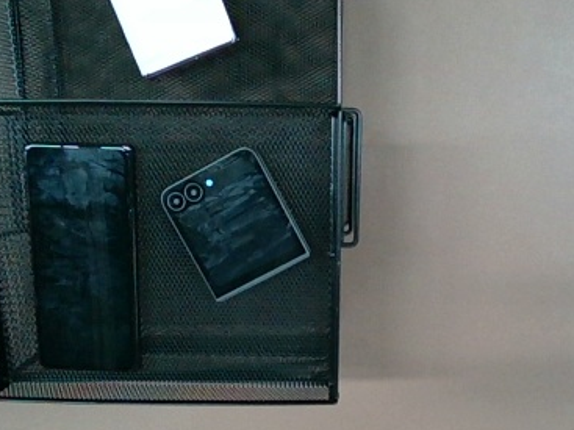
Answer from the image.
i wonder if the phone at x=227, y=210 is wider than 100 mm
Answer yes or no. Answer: no
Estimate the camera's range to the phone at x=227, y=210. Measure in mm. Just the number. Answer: 395
